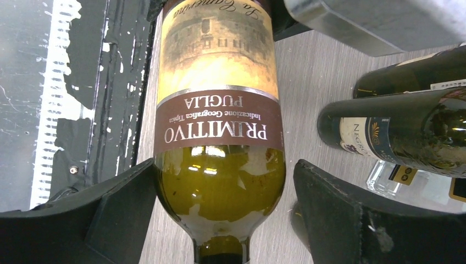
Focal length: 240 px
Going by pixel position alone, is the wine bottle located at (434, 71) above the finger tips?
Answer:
Yes.
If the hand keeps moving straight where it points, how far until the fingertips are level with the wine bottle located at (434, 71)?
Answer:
About 12.0cm, forward only.
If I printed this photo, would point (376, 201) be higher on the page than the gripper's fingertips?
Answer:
No.
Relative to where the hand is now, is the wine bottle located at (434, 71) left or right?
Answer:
Right, that's it.
